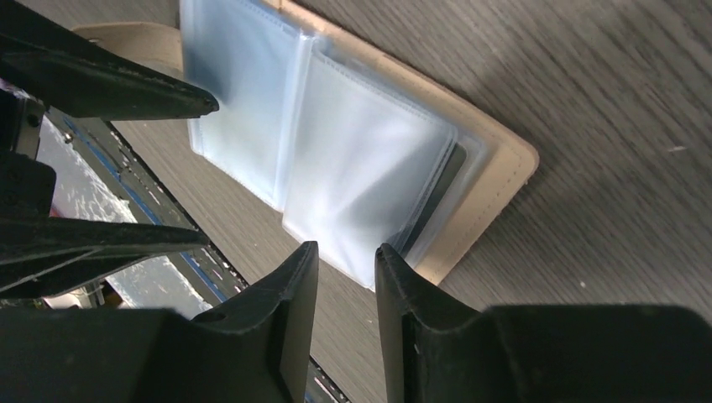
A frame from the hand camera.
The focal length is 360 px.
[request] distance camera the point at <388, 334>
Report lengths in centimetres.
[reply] 9.4 cm
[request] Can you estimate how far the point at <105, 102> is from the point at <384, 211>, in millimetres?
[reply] 129 mm
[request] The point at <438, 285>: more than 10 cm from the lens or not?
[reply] yes
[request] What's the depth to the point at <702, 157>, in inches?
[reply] 3.3 in
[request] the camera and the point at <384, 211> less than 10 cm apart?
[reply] no
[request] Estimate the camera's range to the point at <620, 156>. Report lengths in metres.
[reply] 0.092 m
